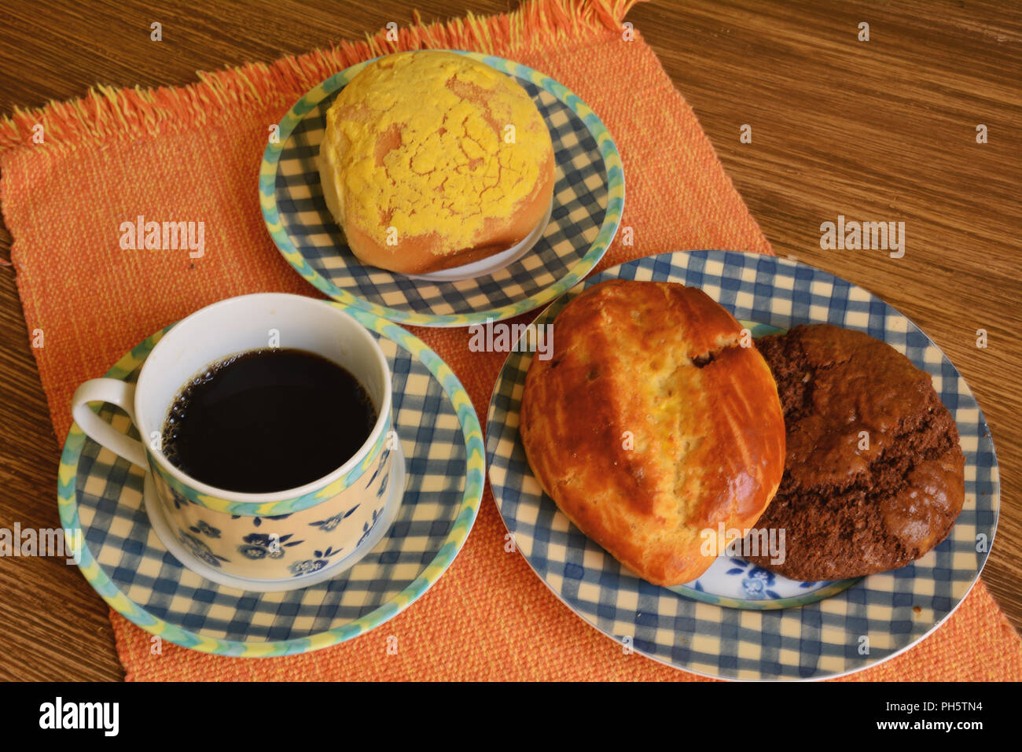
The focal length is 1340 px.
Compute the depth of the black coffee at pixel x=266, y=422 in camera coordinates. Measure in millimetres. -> 485
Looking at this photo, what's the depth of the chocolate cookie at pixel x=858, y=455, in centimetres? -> 52.7
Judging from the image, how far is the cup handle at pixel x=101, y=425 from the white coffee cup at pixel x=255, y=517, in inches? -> 2.7
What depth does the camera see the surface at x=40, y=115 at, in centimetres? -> 63.9
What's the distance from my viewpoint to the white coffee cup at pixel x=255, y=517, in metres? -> 0.458
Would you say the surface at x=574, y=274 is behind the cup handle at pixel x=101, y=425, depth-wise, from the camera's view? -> yes
